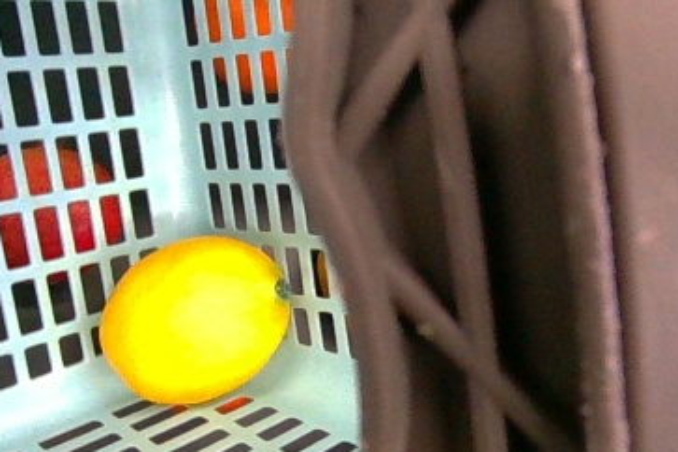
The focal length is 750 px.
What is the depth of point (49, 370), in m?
0.296
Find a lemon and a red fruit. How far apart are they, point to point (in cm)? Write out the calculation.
Lemon: at (197, 316), depth ≈ 29.0 cm
Red fruit: at (2, 176), depth ≈ 28.0 cm
Difference in the image plane ≈ 8.9 cm
Depth difference = 29.0 − 28.0 = 1.0 cm
Distance = √(difference in the image plane² + depth difference²) = √(8.9² + 1.0²) = 9.0 cm
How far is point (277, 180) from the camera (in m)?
0.300
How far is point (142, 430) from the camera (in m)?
0.297
